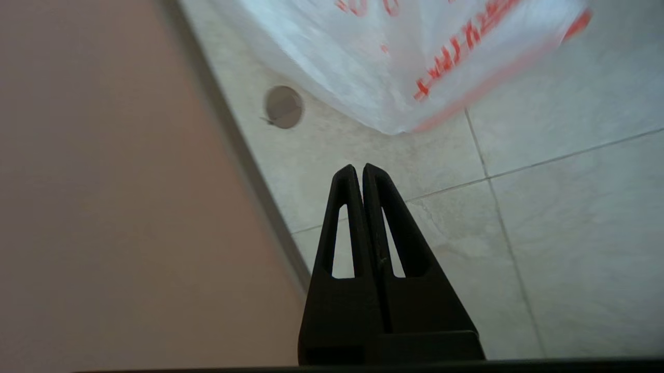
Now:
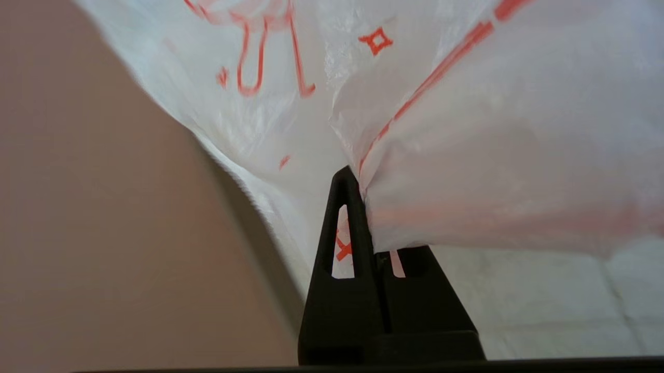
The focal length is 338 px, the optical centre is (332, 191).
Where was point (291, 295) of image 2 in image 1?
[258, 193]
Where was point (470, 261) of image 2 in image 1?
[403, 150]
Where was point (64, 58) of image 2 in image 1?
out of view
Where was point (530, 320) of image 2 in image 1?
[438, 188]
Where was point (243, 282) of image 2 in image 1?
[223, 176]
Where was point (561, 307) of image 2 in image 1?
[456, 177]
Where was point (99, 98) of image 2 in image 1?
out of view
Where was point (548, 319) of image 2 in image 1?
[448, 186]
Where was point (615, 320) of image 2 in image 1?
[484, 181]
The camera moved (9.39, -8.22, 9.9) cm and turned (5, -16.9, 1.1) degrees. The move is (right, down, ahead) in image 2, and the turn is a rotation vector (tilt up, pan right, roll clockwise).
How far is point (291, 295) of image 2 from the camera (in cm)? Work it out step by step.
Same point in image 1: (258, 193)
Lens distortion: small
Corrected for the turn = (258, 193) rotated by (-5, 16.9, -1.1) degrees = (359, 223)
Disparity in y = 223 - 295 = -72 px
Pixels from centre = 223 - 191 = 32 px
Depth = (focal length × move down - pixels from centre × move ahead) / disparity = (338 × (-8.22) - 32 × 9.9) / (-72) = (-2778.36 - 316.8) / (-72) = -3095.16 / (-72) = 43.0 cm
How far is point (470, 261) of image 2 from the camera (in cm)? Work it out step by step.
Same point in image 1: (403, 150)
Lens distortion: small
Corrected for the turn = (403, 150) rotated by (-5, 16.9, -1.1) degrees = (516, 174)
Disparity in y = 174 - 261 = -87 px
Pixels from centre = 174 - 191 = -17 px
Depth = (focal length × move down - pixels from centre × move ahead) / disparity = (338 × (-8.22) - (-17) × 9.9) / (-87) = (-2778.36 - (-168.3)) / (-87) = -2610.06 / (-87) = 30.0 cm
